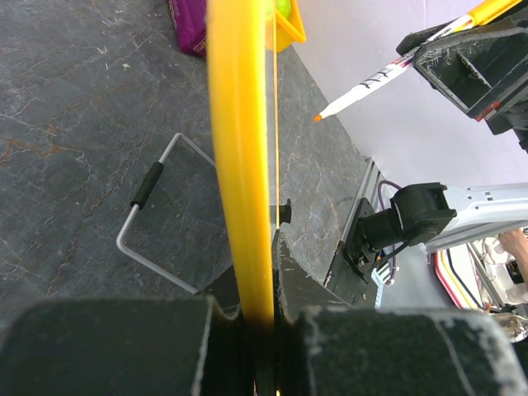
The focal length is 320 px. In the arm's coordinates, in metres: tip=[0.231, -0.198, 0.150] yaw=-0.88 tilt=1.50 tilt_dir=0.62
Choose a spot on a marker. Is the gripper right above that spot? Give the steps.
Marker: pixel (374, 82)
Spot straight below the gripper: (127, 308)
Offset right in the picture ≈ 0.066 m
Offset up in the picture ≈ 0.135 m
Picture right, in the arm's axes = (cos(yaw), sin(yaw)) = (cos(-0.88), sin(-0.88)) = (0.637, -0.771)
Picture up, in the arm's axes = (-sin(yaw), cos(yaw)) = (0.771, 0.637)
Move = offset right × picture right + offset up × picture up = 0.066 × (0.637, -0.771) + 0.135 × (0.771, 0.637) = (0.146, 0.035) m
Goal = tip + move = (0.231, -0.198) + (0.146, 0.035) = (0.377, -0.163) m
Length of the move = √(0.146² + 0.035²) = 0.150 m
Lined up (within 0.02 m)? 0.150 ≥ 0.02, so no
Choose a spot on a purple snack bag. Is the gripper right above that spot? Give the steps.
Purple snack bag: pixel (193, 21)
Spot straight below the gripper: (127, 308)
Offset right in the picture ≈ -0.019 m (measured in the arm's xy plane; from this camera angle, the point appears right of the landing spot)
Offset up in the picture ≈ 0.333 m
Picture right, in the arm's axes = (cos(yaw), sin(yaw)) = (cos(-0.88), sin(-0.88)) = (0.637, -0.771)
Picture up, in the arm's axes = (-sin(yaw), cos(yaw)) = (0.771, 0.637)
Move = offset right × picture right + offset up × picture up = -0.019 × (0.637, -0.771) + 0.333 × (0.771, 0.637) = (0.245, 0.227) m
Goal = tip + move = (0.231, -0.198) + (0.245, 0.227) = (0.476, 0.029) m
Length of the move = √(0.245² + 0.227²) = 0.334 m
Lined up (within 0.02 m)? 0.334 ≥ 0.02, so no
